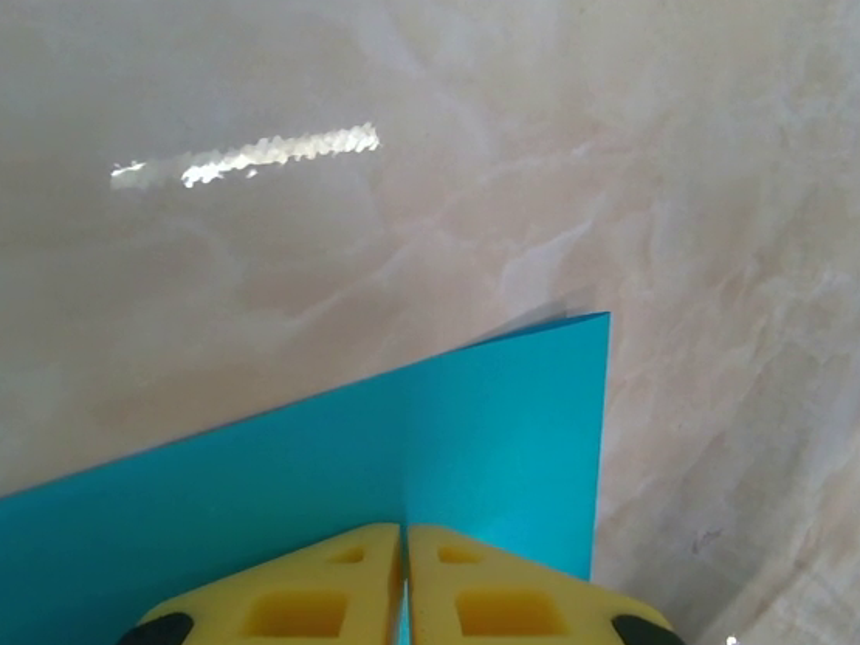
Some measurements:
Taken left-right from the claw, the teal-blue paper at pixel (476, 439) is located 0.01 m right.
The approach depth from the fingertips to the teal-blue paper at pixel (476, 439) is about 0.01 m.
Per the wrist feed, pointing the jaws at the teal-blue paper at pixel (476, 439) needs a move up.
